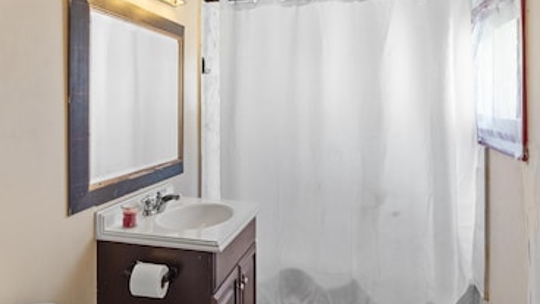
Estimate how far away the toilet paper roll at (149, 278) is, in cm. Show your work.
Endpoints: (129, 281), (169, 281)
True size ≈ 15.1 cm
Size in the image = 169 − 129 = 40 px
Focal length ≈ 430 px
Distance = focal length × true size ÷ size in the image = 430 × 15.1 ÷ 40 = 162.3 cm
